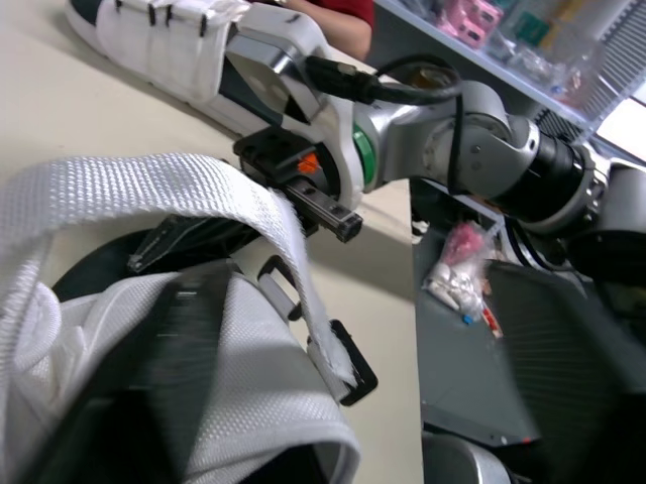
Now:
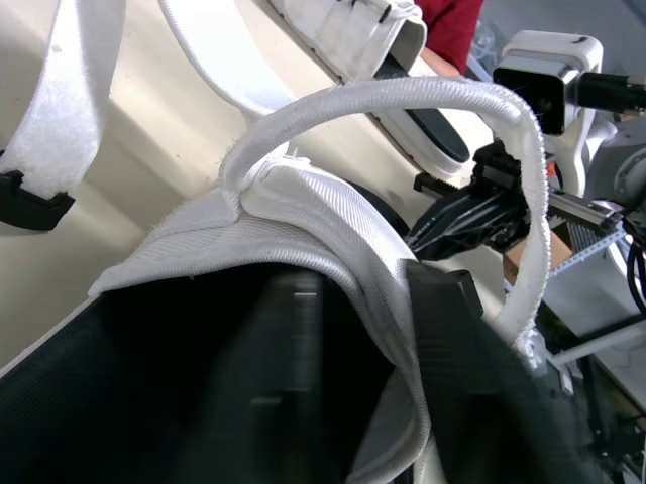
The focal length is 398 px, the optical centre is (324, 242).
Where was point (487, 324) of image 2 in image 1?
on the gripper
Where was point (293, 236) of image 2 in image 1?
out of view
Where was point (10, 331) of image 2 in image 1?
out of view
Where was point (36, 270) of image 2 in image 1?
out of view
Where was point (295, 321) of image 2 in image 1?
on the gripper
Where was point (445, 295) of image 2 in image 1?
on the gripper
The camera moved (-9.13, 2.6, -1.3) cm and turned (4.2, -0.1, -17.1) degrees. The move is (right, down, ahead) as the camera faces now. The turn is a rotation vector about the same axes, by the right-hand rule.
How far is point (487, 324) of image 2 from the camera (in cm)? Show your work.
In image 1: it moves with the camera, so can't triangulate
Depth by eye ≈ 7.0 cm
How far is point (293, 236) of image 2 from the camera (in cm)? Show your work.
In image 1: out of view, so can't triangulate
Depth by eye ≈ 8.9 cm
